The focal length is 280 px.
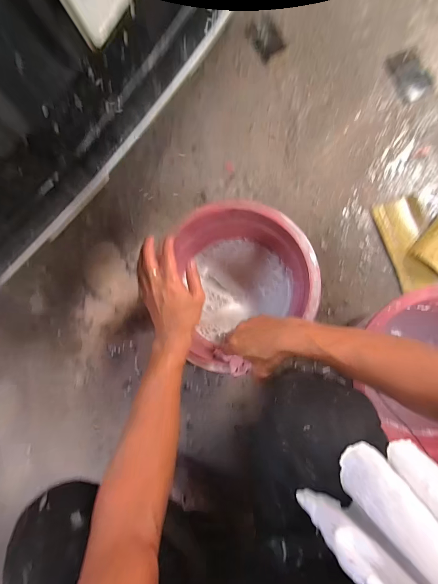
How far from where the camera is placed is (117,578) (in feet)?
0.751

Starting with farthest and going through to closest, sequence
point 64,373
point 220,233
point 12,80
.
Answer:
point 64,373 > point 220,233 > point 12,80

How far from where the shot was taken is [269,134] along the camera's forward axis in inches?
27.51

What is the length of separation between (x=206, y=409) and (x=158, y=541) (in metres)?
0.378

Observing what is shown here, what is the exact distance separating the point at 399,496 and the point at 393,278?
0.524m

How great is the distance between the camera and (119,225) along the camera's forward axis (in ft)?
2.402

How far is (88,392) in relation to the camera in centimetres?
71.7

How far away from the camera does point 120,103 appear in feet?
1.171

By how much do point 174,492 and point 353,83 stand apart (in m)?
1.040

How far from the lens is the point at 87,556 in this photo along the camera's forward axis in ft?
0.857

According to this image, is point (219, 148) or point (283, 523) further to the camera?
point (219, 148)

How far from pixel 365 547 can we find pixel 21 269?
844mm

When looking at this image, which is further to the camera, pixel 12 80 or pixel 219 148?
pixel 219 148

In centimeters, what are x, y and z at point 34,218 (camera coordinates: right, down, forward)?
(-25.0, -9.9, 38.1)

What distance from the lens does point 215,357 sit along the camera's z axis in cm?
47.3

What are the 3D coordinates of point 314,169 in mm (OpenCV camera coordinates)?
(229, -294, 675)

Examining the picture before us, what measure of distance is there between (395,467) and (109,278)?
675 millimetres

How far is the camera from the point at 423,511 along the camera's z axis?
0.629ft

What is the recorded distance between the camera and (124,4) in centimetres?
23.6

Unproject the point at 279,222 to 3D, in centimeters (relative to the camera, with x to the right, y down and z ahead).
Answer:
(9.8, -11.3, 45.5)

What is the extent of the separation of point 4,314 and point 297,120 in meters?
0.899

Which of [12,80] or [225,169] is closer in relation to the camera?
[12,80]

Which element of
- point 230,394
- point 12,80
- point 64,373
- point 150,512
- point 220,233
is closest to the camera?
point 12,80
